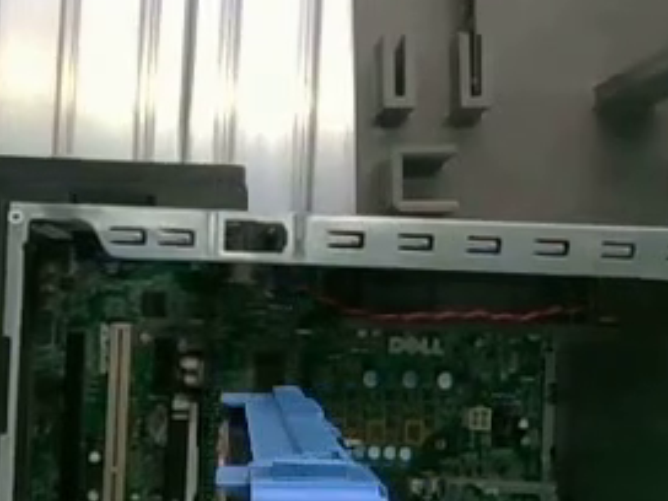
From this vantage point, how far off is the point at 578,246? 32.1 cm
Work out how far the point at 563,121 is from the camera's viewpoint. 49.9 cm
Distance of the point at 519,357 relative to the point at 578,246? 16.5 cm
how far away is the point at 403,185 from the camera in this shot 48.6 cm
